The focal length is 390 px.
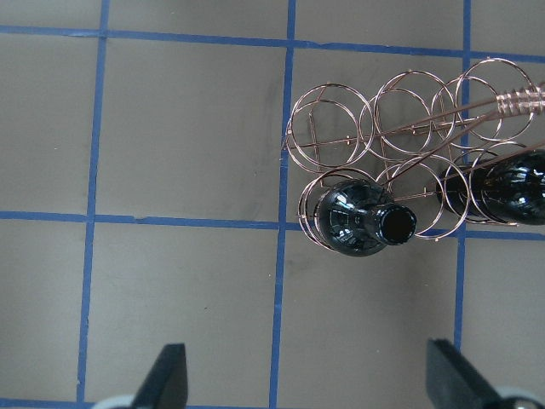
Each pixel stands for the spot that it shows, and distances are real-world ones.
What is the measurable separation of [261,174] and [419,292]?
0.847ft

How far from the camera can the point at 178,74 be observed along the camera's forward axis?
20.07 inches

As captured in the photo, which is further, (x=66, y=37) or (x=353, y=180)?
(x=66, y=37)

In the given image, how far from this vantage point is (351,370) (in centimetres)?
51.1

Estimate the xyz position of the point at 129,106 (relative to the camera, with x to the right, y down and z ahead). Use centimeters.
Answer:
(-19.0, -12.2, 50.7)

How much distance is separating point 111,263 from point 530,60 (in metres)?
0.62

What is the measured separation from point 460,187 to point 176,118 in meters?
0.35

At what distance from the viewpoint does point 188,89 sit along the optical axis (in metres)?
0.51

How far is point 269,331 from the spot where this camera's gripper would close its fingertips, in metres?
0.36

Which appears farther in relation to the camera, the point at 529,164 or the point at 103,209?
the point at 103,209

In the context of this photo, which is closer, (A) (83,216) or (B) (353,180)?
(B) (353,180)

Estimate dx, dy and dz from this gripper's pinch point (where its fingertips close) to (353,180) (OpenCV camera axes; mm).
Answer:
(60, -80, 208)

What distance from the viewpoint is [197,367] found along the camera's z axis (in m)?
0.50

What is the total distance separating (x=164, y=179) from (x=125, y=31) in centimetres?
19.9

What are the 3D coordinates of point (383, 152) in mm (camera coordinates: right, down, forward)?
(139, -65, 516)

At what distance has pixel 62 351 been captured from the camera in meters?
0.50

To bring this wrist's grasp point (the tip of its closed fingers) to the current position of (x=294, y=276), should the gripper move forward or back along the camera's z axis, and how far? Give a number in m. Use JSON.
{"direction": "forward", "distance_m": 0.351}

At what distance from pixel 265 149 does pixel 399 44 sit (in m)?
0.23

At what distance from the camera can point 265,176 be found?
512 mm

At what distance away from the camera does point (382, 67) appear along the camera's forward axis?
521 millimetres

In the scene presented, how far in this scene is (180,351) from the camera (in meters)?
0.14

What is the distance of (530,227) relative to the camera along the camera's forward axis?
1.714ft

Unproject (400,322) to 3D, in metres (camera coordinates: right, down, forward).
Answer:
(0.161, 0.158, 0.514)

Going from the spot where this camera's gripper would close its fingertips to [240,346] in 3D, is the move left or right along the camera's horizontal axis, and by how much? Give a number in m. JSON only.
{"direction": "left", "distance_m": 0.058}

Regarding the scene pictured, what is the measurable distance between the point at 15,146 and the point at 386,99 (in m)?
0.48
